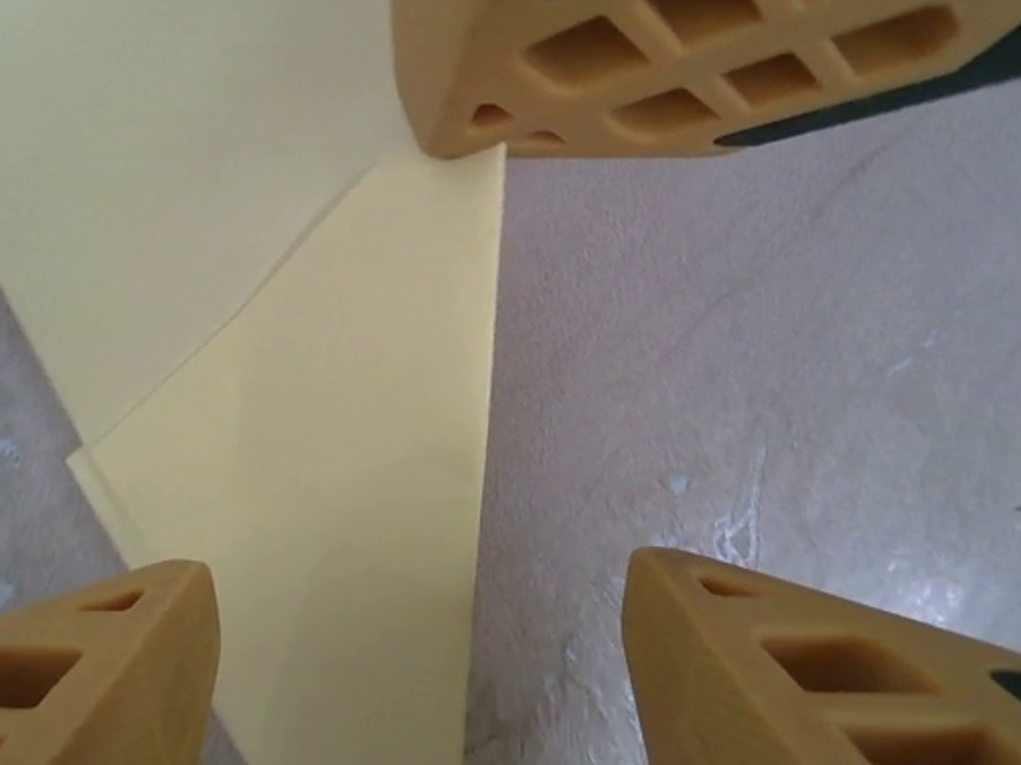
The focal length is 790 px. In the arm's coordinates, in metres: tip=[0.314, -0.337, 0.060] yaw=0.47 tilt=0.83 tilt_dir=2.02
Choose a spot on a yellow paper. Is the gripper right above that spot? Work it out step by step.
Yellow paper: at (308, 454)
Going straight down, the gripper lands at: (409, 591)
Error right in the image ~ -0.016 m
Error up in the image ~ 0.021 m
Image right, in the arm's axes = (cos(yaw), sin(yaw)) = (cos(0.47), sin(0.47)) = (0.892, 0.453)
Image up, in the arm's axes = (-sin(yaw), cos(yaw)) = (-0.453, 0.892)
Move = error right * image right + error up * image up = -0.016 * (0.892, 0.453) + 0.021 * (-0.453, 0.892) = (-0.024, 0.011) m
Goal = tip + move = (0.314, -0.337) + (-0.024, 0.011) = (0.290, -0.326) m
Length of the move = sqrt((-0.024)**2 + 0.011**2) = 0.026 m
Lined up (within 0.02 m)? 0.026 >= 0.02, so no
